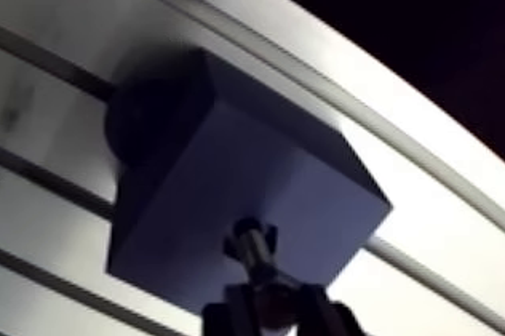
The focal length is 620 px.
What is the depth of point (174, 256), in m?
0.214
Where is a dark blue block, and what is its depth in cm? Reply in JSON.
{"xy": [230, 156], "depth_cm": 19.4}
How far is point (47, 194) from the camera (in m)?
0.279
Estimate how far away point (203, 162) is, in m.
0.195
